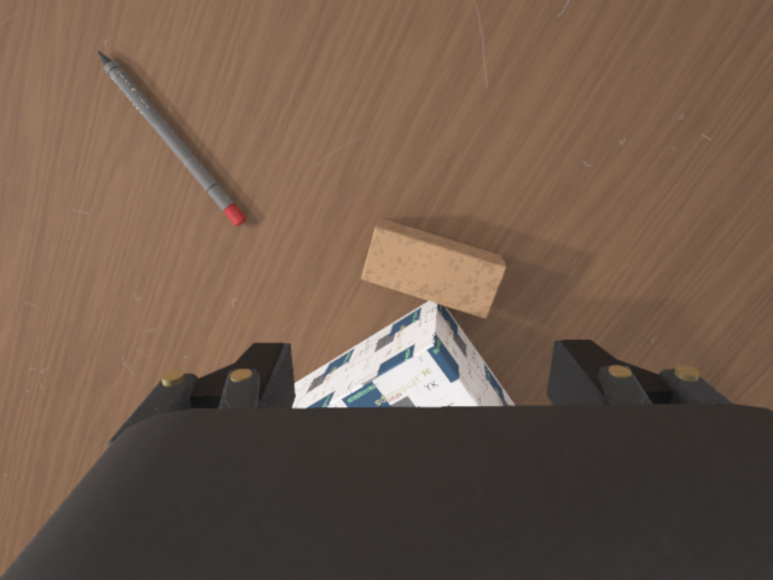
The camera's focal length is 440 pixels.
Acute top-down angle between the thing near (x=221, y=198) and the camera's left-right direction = 52°
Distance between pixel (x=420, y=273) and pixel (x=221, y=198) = 131 mm
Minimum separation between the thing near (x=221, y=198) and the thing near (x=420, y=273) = 82 mm
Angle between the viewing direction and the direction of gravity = 20°
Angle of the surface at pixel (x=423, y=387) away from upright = 90°
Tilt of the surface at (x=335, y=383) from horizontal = 90°
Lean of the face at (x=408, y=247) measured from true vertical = 90°
